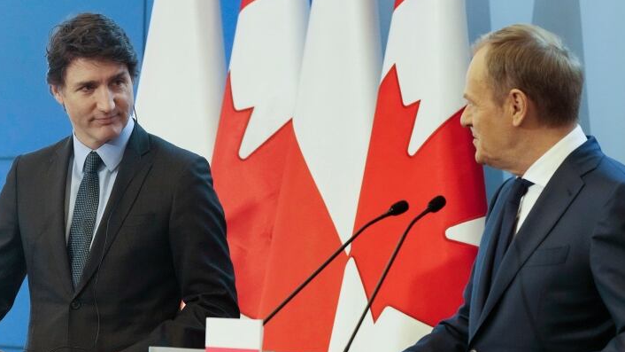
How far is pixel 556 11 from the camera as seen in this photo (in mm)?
6393

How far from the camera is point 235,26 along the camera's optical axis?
26.8 feet

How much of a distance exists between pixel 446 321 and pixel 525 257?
0.65 metres

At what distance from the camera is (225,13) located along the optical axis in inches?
322

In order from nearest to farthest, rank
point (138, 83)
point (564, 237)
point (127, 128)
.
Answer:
point (564, 237), point (127, 128), point (138, 83)

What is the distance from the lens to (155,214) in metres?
4.89

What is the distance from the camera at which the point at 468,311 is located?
491 centimetres

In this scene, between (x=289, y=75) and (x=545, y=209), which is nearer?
(x=545, y=209)

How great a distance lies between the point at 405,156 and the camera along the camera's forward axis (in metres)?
6.20

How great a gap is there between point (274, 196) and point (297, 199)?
32 centimetres

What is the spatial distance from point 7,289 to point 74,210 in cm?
39

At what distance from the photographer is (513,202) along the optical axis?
465cm

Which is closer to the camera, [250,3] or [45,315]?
[45,315]

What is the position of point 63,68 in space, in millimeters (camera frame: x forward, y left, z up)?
(5042, 644, 277)

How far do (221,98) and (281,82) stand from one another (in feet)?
1.54

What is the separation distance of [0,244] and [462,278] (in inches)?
58.3

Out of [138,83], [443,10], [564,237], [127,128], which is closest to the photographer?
[564,237]

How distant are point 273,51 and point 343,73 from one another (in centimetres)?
51

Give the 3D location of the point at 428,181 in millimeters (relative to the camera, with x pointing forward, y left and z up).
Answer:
(6055, -359, -16)

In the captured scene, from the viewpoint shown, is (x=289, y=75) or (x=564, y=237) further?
(x=289, y=75)

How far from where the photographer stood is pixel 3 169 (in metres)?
8.82

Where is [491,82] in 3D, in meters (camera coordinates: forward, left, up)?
(4.51, -0.41, 0.22)

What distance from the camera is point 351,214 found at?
6.48m
